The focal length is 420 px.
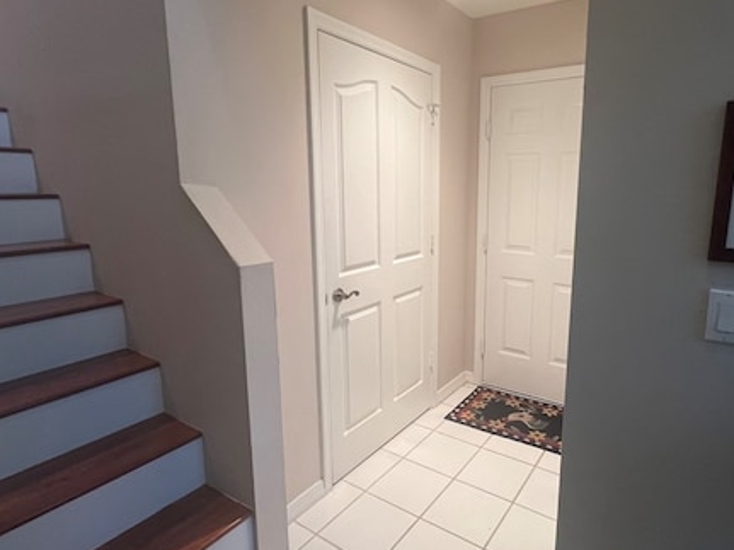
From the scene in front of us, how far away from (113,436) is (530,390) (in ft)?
7.55

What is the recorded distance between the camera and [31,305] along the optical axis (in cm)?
186

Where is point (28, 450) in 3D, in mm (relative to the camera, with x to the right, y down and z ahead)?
(-1001, 525, 1505)

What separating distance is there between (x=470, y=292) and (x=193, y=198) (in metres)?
2.02

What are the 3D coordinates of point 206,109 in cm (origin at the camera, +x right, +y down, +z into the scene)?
(-51, -56, 149)

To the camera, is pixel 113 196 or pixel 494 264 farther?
pixel 494 264

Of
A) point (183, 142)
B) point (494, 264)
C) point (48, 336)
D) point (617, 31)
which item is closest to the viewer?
point (617, 31)

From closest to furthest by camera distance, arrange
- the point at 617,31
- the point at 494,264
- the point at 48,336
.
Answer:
1. the point at 617,31
2. the point at 48,336
3. the point at 494,264

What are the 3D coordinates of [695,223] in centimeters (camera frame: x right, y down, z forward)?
(72, -11, 80)

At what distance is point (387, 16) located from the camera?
6.65ft

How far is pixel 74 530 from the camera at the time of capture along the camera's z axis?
4.57 feet

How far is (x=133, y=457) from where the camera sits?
1.53 metres

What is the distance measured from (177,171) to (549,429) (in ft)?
7.67

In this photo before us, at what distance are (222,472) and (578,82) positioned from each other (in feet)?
8.43

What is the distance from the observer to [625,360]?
3.09ft

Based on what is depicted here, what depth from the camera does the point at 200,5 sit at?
1.42 meters

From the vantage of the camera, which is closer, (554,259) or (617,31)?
(617,31)

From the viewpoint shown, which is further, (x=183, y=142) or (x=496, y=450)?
(x=496, y=450)

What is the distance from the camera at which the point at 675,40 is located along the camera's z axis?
2.52ft

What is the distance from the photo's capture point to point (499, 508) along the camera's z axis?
1899 millimetres

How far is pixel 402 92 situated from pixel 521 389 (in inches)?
81.6

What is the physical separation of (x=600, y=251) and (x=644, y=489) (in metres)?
0.61

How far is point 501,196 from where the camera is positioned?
2.65m
